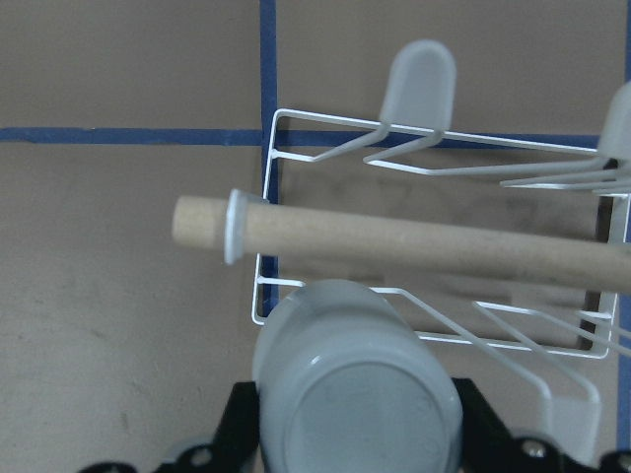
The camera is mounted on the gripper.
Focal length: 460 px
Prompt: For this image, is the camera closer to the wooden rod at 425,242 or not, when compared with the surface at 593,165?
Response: Yes.

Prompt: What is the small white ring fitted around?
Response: The wooden rod

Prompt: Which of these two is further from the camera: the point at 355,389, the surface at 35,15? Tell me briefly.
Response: The surface at 35,15, by depth.

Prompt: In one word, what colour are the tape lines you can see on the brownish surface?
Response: Blue

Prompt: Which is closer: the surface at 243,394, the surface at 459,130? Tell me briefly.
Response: The surface at 243,394 is closer to the camera.

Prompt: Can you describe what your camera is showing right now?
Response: A white wire rack and a round wooden rod are seen against a brownish surface marked with tape, with a rounded pale object at the bottom of the view.

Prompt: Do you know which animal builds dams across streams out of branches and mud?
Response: Beavers build dams out of branches and mud.

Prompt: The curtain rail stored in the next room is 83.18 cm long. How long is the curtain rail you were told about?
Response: The curtain rail is 83.18 cm long.

